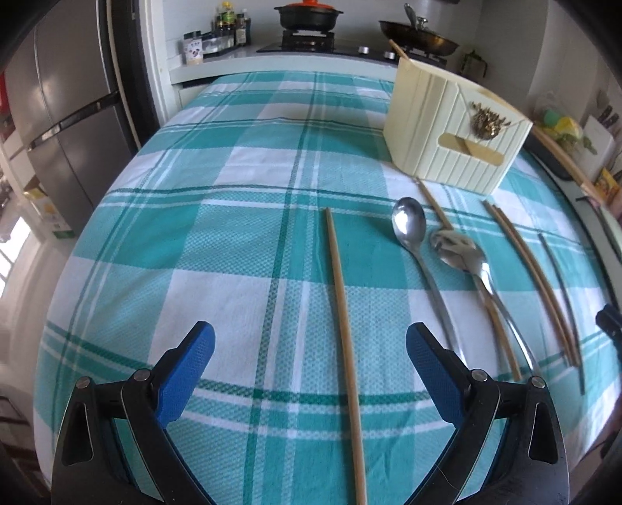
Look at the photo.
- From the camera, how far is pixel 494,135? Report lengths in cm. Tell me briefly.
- Looking through the camera, pixel 494,135 is about 17.5 cm away.
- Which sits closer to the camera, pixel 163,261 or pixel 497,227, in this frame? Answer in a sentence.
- When pixel 163,261 and pixel 497,227 are compared by distance to the camera, the closer is pixel 163,261.
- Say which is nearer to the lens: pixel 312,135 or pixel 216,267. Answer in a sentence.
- From the camera's viewpoint, the closer of pixel 312,135 and pixel 216,267 is pixel 216,267.
